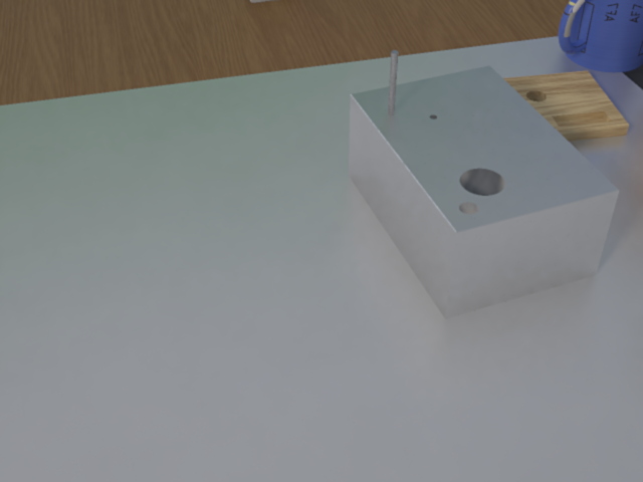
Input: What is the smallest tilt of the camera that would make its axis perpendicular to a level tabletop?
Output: about 49°
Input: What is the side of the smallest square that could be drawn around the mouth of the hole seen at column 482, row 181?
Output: about 1.1 inches
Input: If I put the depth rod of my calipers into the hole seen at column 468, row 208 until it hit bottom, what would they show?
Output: about 0.2 inches
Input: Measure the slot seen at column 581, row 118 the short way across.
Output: about 0.6 inches
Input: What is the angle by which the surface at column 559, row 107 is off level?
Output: about 0°
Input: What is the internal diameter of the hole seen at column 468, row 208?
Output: about 0.5 inches
